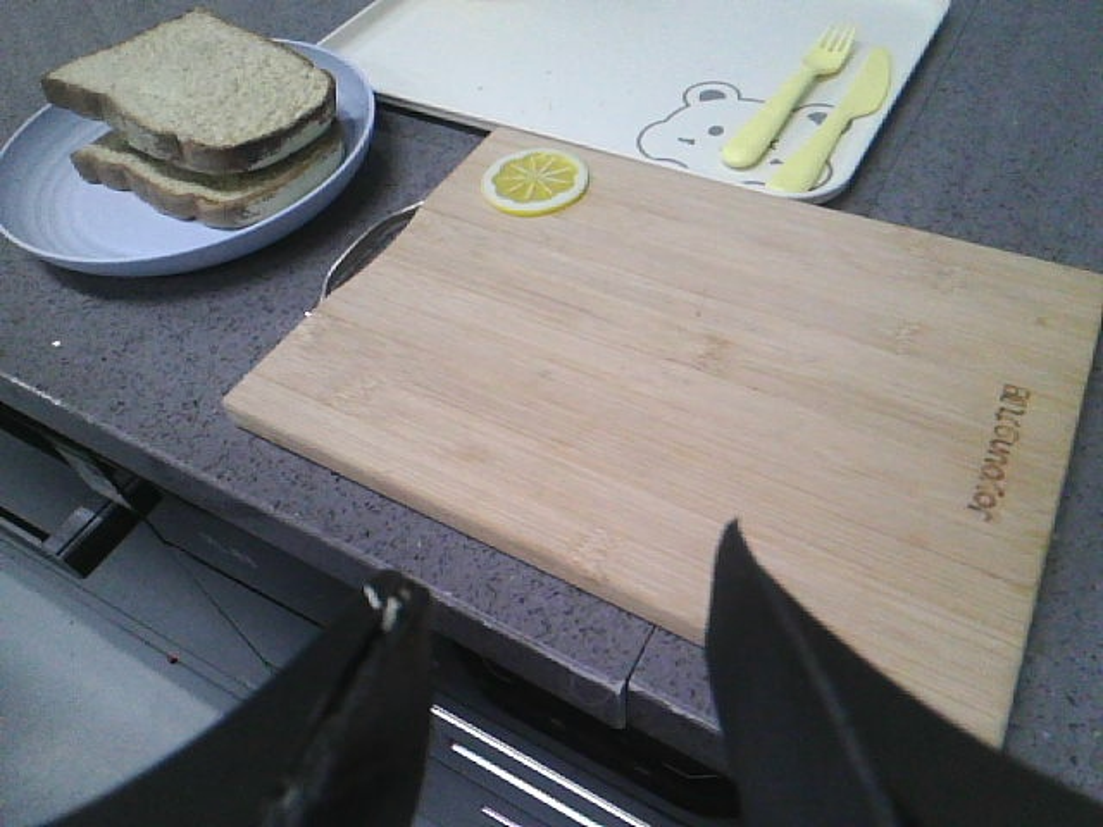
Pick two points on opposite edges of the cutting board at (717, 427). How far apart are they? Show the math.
Physical span ≈ 32.9 cm
Edge pixels: (300, 324), (1056, 511)
Apparent span = √((1056 − 300)² + (511 − 324)²) = 779 px
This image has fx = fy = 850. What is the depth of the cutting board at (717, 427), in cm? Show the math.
Distance from the camera = focal length × physical span / apparent span = 850 × 32.9 / 779 = 35.9 cm
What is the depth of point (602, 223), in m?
0.442
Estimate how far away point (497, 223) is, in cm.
44.9
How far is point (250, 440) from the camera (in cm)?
38.8
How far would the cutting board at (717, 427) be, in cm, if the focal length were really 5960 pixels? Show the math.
Distance from the camera = focal length × physical span / apparent span = 5960 × 32.9 / 779 = 251.7 cm
